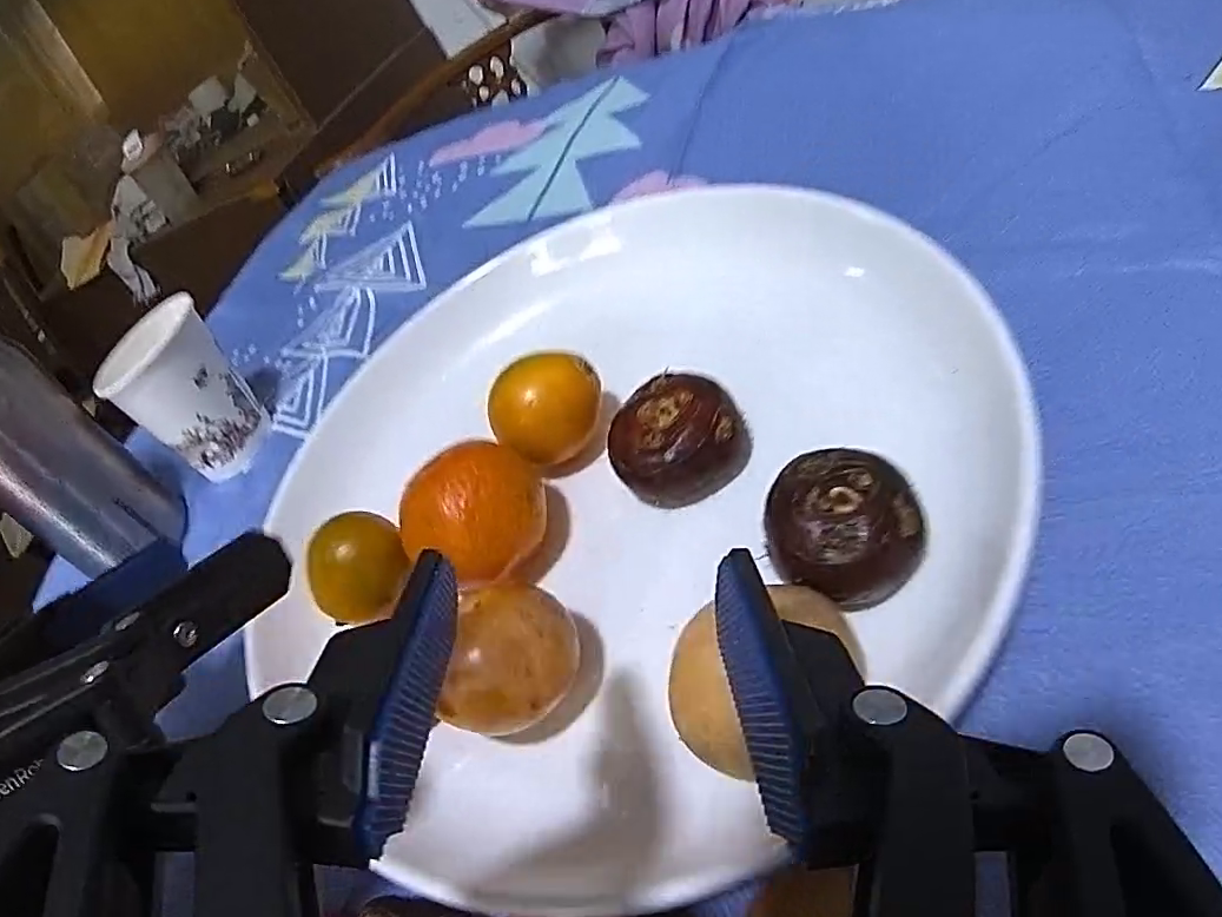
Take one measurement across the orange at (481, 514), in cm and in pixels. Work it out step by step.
Actual size ≈ 4.3 cm
Opposite edges: (411, 478), (539, 545)
Apparent size = √((539 - 411)² + (545 - 478)²) = 144 px
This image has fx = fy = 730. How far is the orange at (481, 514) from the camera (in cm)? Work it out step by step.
Depth = focal length · actual size / apparent size = 730 · 4.3 / 144 = 21.8 cm
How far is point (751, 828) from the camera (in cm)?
12.9
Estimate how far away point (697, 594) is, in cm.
19.5
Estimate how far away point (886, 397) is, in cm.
20.5
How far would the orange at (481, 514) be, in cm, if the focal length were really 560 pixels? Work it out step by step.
Depth = focal length · actual size / apparent size = 560 · 4.3 / 144 = 16.7 cm
